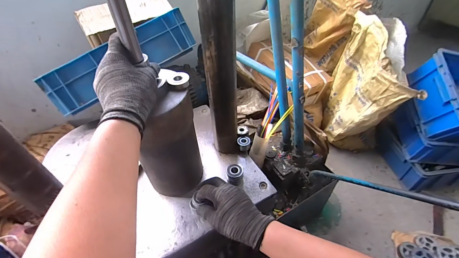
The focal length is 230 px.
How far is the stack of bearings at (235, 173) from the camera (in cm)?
56.1
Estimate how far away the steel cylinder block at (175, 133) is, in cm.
47.7
